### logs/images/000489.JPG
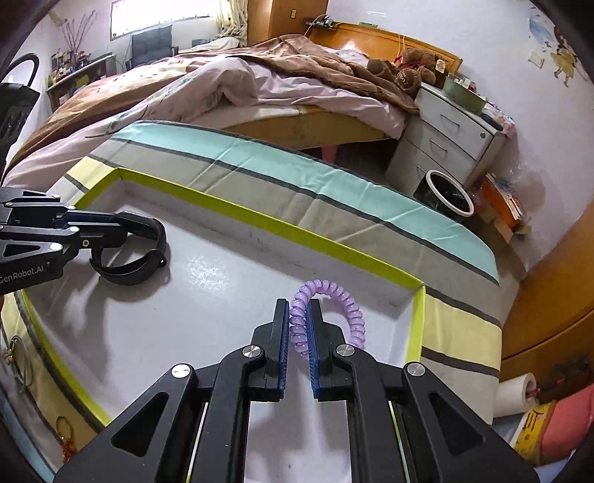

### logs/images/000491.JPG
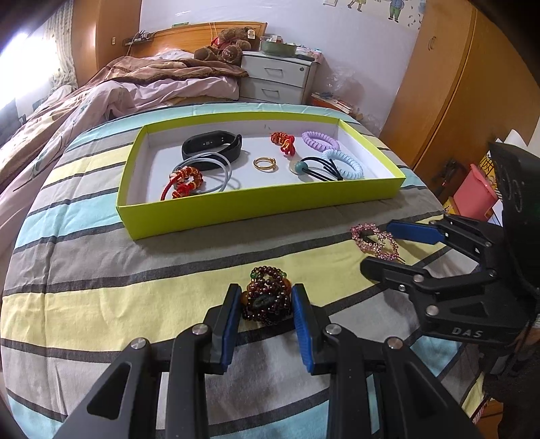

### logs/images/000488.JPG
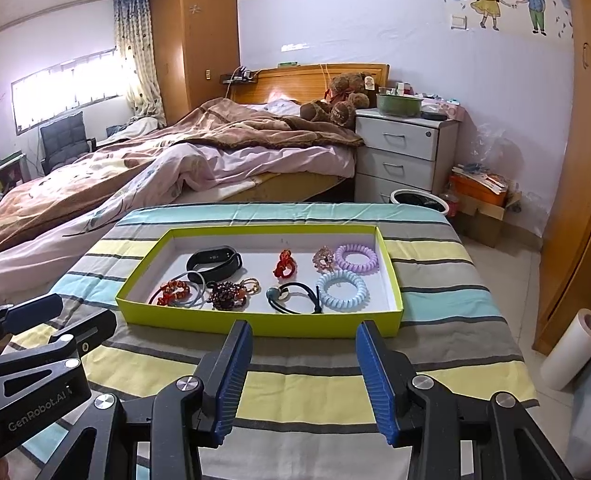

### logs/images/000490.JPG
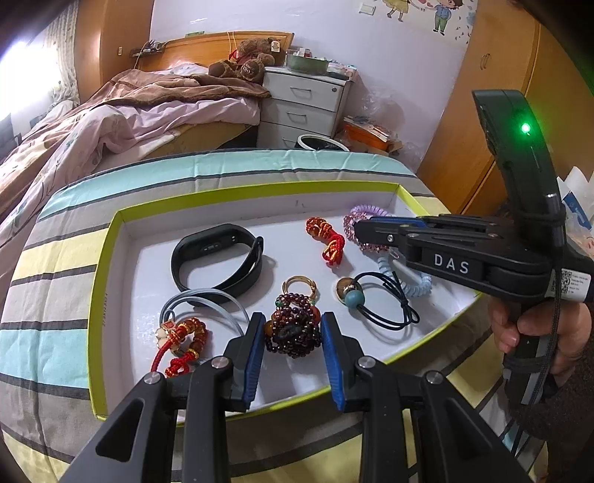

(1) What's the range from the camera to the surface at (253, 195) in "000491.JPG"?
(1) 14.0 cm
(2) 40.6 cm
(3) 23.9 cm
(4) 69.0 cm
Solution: (1) 14.0 cm
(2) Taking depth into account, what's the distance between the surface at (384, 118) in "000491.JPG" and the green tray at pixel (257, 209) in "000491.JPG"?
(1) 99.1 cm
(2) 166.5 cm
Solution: (2) 166.5 cm
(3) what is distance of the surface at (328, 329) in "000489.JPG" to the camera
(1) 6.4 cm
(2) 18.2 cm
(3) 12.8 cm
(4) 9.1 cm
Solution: (4) 9.1 cm
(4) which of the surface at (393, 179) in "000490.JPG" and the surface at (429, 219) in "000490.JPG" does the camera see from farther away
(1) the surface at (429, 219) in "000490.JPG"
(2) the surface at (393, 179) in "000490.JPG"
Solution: (2) the surface at (393, 179) in "000490.JPG"
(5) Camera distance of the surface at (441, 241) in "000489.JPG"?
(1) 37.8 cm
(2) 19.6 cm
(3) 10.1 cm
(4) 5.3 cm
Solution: (2) 19.6 cm
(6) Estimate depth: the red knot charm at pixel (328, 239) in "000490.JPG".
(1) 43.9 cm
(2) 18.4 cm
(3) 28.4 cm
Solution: (2) 18.4 cm
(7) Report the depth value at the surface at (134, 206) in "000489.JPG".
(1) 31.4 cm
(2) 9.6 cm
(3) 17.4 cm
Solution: (3) 17.4 cm
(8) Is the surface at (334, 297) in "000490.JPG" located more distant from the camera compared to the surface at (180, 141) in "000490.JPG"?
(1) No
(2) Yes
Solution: (1) No
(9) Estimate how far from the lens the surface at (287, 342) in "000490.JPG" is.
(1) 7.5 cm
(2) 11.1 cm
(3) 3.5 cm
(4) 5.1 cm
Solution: (2) 11.1 cm
